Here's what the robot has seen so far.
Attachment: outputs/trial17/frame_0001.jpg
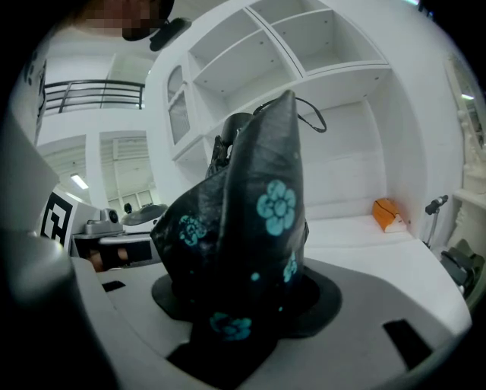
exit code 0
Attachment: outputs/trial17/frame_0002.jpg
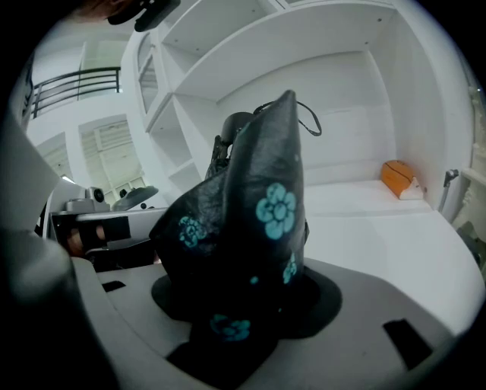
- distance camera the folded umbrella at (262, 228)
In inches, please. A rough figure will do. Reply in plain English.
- The folded umbrella at (262, 228) sits about 2 in away.
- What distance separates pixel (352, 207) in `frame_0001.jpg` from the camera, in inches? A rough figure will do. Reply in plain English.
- Roughly 17 in from the viewpoint.
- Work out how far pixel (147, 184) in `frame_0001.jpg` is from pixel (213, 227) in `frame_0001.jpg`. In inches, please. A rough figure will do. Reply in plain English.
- Roughly 221 in.
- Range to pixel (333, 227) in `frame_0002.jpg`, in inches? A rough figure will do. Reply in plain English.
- It's about 9 in away.
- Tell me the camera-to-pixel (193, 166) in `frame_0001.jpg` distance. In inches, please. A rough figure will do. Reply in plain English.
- The depth is 28 in.
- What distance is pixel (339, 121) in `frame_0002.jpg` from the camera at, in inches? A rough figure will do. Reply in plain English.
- Approximately 12 in.
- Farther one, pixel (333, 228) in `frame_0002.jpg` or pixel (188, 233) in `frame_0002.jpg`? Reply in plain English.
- Pixel (333, 228) in `frame_0002.jpg` is deeper.
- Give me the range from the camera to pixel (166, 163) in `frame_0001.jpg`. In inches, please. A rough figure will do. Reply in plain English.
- Roughly 49 in.
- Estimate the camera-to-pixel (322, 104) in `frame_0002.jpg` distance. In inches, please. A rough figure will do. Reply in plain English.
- Close to 12 in.
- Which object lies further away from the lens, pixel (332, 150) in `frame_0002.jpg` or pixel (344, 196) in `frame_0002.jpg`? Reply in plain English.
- Pixel (332, 150) in `frame_0002.jpg` is deeper.
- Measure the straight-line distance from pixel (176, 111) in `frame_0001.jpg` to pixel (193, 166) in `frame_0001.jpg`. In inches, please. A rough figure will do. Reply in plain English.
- My estimate is 14 in.
